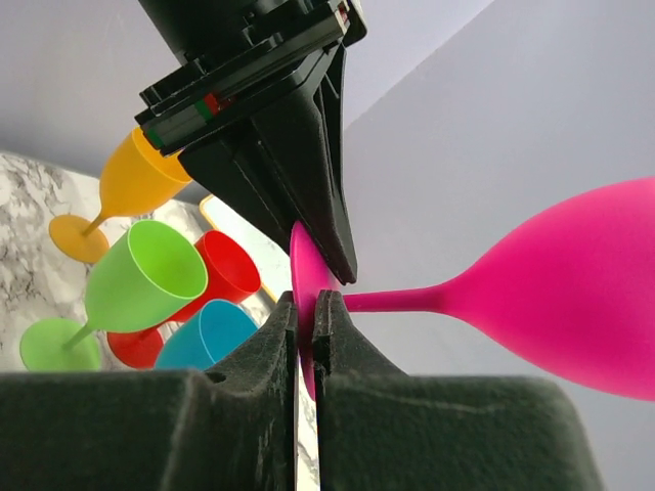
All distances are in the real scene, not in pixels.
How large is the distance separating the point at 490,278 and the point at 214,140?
4.44 inches

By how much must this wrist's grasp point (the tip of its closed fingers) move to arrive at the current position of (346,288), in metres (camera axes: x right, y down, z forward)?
(0.045, 0.075, 0.760)

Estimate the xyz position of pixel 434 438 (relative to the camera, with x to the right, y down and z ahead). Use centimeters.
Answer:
(0.8, 1.5, 3.1)

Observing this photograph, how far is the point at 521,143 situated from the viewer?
772 mm

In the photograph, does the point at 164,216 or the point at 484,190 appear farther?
the point at 484,190

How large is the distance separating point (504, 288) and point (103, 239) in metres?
0.53

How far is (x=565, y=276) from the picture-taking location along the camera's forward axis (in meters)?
0.13

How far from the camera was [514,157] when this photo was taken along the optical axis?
0.78 metres

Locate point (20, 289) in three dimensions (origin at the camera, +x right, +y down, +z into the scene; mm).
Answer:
(-310, 43, 400)

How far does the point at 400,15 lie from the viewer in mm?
710

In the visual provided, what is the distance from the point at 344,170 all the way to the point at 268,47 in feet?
2.71

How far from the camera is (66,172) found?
0.55m

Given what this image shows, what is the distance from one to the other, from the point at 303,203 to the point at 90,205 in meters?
0.52

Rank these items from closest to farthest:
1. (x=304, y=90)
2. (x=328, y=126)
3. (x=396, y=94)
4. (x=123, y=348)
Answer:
1. (x=304, y=90)
2. (x=328, y=126)
3. (x=123, y=348)
4. (x=396, y=94)

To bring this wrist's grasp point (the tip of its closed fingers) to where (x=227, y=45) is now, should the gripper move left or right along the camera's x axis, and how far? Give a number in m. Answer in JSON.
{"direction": "left", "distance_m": 0.026}

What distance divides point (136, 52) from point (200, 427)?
1.924 ft

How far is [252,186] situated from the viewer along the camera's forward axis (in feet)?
0.48

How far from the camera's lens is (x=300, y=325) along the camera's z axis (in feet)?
0.41

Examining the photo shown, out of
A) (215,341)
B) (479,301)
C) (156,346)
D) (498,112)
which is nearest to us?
(479,301)

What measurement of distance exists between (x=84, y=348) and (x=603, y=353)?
44.9 centimetres

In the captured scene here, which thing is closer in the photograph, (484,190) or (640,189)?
(640,189)

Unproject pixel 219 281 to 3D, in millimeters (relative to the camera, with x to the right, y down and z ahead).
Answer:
(-109, 34, 399)

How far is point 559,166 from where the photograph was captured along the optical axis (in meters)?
0.74

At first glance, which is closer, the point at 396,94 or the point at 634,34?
the point at 634,34

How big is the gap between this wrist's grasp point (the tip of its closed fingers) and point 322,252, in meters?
0.02

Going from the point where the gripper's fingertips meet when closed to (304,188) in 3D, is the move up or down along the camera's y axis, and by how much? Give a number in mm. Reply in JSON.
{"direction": "up", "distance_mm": 39}

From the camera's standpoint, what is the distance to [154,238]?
0.37 metres
